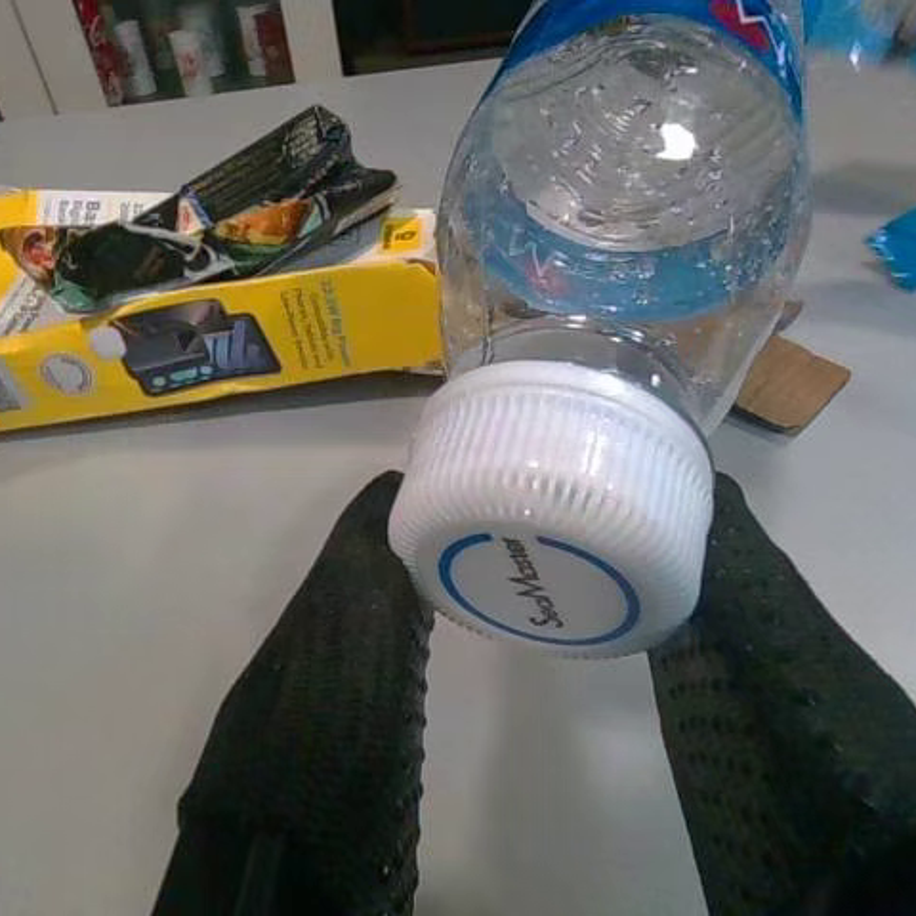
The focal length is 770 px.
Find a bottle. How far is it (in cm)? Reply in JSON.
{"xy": [626, 210], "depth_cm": 10.0}
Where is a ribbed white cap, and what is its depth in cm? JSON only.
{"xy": [554, 504], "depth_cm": 6.5}
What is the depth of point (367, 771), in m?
0.061
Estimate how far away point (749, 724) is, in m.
0.064
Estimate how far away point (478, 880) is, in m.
0.128
